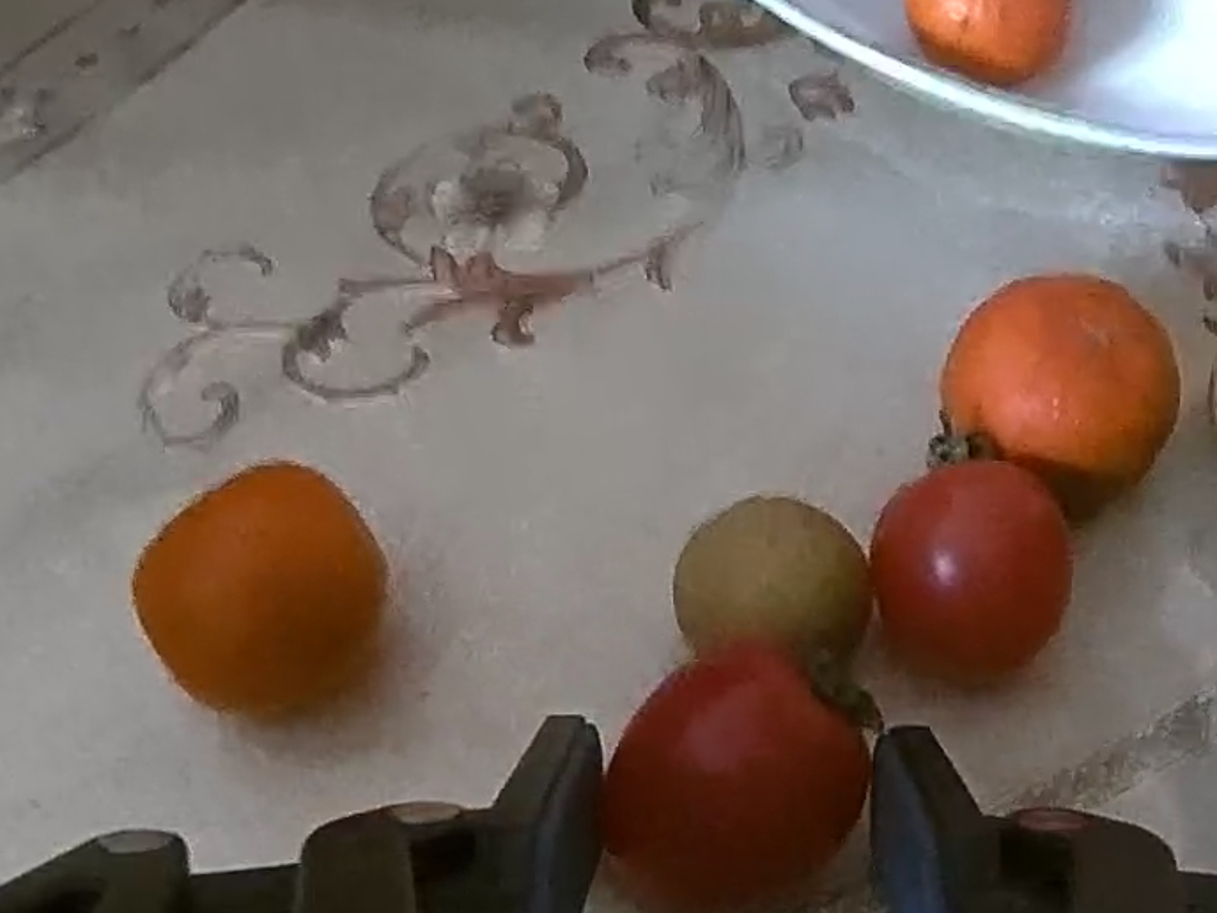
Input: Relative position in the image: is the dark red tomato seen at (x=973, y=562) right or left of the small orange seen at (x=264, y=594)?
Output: right
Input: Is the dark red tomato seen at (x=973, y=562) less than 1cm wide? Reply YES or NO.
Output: NO
